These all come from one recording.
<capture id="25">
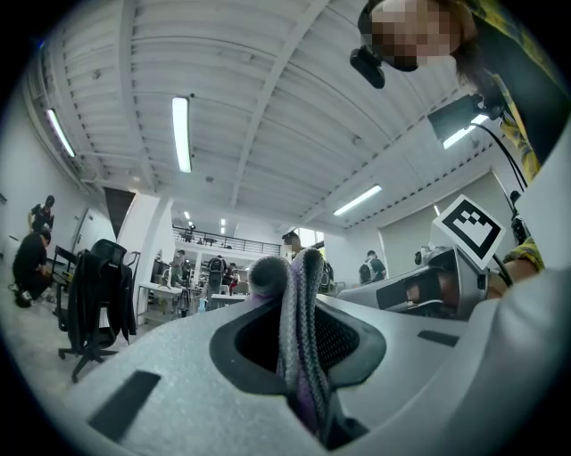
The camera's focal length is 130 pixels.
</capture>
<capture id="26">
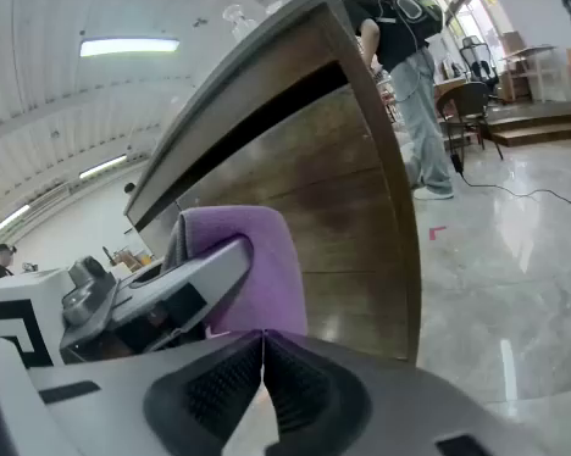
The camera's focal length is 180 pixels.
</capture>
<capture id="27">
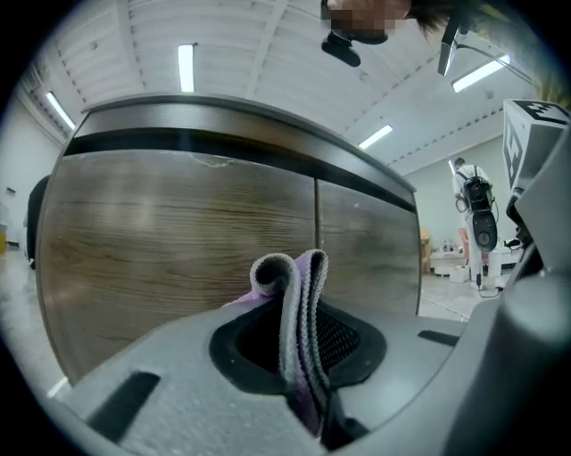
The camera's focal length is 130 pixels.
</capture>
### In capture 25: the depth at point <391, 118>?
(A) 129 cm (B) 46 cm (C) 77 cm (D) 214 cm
(A) 129 cm

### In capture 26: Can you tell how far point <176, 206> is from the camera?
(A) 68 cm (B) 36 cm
(B) 36 cm

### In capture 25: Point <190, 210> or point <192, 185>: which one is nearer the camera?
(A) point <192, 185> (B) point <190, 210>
(A) point <192, 185>

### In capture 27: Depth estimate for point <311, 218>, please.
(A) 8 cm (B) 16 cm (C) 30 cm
(B) 16 cm

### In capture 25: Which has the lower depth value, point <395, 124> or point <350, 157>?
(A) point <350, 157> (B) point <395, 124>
(B) point <395, 124>

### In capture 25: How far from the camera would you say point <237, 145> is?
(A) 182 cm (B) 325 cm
(A) 182 cm

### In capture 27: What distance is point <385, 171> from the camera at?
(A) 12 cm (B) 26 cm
(B) 26 cm

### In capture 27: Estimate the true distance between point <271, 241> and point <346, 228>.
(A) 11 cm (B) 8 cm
(A) 11 cm

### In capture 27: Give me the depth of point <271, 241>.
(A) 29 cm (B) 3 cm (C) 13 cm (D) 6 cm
(C) 13 cm

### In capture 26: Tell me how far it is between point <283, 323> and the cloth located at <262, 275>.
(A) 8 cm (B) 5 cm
(B) 5 cm

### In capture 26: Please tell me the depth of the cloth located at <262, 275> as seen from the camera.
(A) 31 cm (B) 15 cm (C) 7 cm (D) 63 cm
(B) 15 cm

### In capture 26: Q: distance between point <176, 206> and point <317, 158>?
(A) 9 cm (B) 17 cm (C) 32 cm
(C) 32 cm

